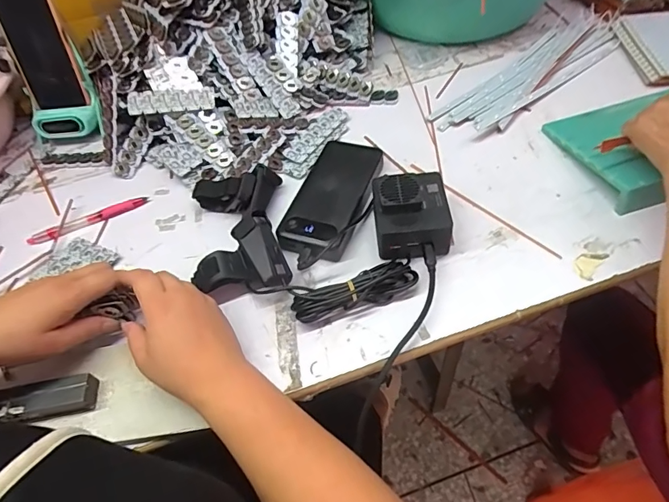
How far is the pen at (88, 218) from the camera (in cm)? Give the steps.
Edge pixels: (26, 242), (148, 198)
True size across the view ≈ 15.4 cm
Apparent size = √((148 - 26)² + (242 - 198)²) = 130 px
Focal length ≈ 450 px
Distance = focal length × true size / apparent size = 450 × 15.4 / 130 = 53.3 cm
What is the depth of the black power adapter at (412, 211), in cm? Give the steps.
Edge pixels: (411, 173), (411, 258)
True size across the view ≈ 8.6 cm
Apparent size = 258 - 173 = 85 px
Distance = focal length × true size / apparent size = 450 × 8.6 / 85 = 45.5 cm
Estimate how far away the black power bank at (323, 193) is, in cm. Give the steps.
Edge pixels: (350, 143), (298, 253)
True size across the view ≈ 13.6 cm
Apparent size = √((350 - 298)² + (253 - 143)²) = 122 px
Distance = focal length × true size / apparent size = 450 × 13.6 / 122 = 50.2 cm
